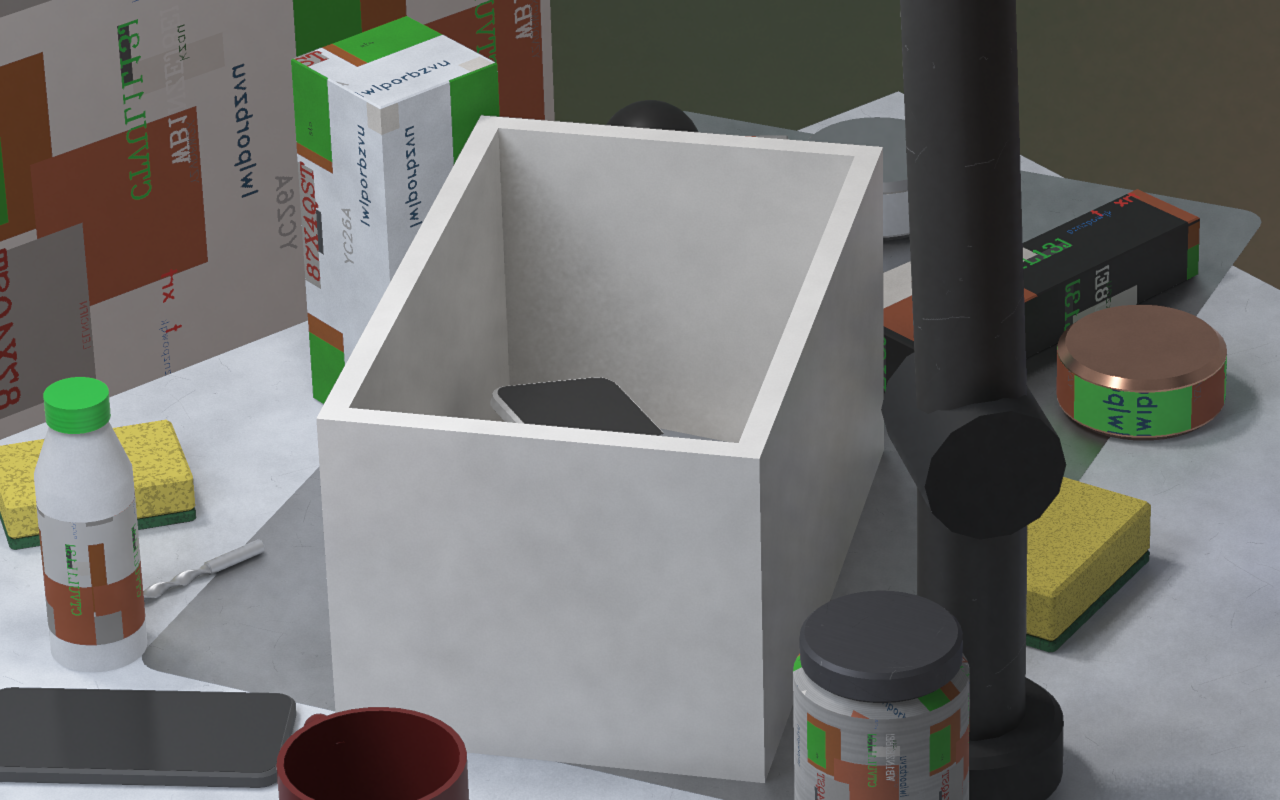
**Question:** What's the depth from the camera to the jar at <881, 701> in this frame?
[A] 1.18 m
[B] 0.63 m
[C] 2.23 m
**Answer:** [C]

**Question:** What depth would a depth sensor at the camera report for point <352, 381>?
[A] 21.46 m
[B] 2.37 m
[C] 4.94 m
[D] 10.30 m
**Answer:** [B]

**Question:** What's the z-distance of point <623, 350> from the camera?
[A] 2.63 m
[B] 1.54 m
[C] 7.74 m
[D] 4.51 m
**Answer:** [A]

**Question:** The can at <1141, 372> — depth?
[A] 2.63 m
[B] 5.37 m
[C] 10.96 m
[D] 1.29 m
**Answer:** [A]

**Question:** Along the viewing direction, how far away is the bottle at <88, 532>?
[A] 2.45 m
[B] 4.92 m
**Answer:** [A]

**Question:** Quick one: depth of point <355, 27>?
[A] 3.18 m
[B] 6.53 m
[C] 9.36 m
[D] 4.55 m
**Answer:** [A]

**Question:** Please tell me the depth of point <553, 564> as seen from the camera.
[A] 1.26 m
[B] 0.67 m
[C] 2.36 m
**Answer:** [C]

